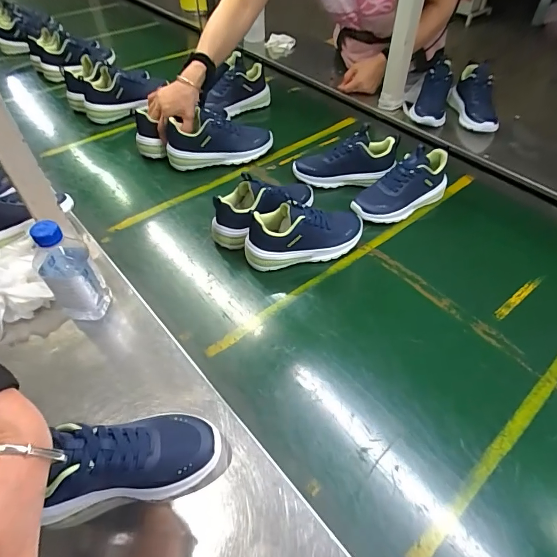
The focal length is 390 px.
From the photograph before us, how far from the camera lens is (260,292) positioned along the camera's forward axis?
2.141 ft

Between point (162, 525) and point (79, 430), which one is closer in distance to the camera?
point (79, 430)

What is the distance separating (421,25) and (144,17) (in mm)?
1215

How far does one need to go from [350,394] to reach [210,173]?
56.3 centimetres

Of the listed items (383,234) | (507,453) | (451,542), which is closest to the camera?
(451,542)

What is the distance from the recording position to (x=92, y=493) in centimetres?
40.6

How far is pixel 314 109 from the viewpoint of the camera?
1.088 m

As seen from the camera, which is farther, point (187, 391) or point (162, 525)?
point (162, 525)

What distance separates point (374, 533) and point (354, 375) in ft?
0.617

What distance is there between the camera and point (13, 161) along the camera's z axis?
50.6cm

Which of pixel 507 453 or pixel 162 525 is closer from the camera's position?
pixel 507 453

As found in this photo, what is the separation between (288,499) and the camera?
424 millimetres

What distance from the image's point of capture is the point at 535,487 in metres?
0.452

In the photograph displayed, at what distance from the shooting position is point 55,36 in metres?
1.115

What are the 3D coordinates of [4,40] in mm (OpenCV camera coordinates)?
(-849, -736, 1217)

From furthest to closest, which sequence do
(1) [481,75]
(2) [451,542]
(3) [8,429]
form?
(1) [481,75] > (2) [451,542] > (3) [8,429]

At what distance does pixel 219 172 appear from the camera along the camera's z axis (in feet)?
2.797

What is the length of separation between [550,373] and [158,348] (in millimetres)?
557

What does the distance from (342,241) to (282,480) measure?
40.0 cm

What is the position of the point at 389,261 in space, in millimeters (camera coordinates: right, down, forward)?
(198, -30, 689)

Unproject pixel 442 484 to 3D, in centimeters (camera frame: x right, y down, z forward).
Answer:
(19.5, 24.5, 45.7)

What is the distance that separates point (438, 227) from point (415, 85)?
1.550ft

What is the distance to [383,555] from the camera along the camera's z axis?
1.369ft
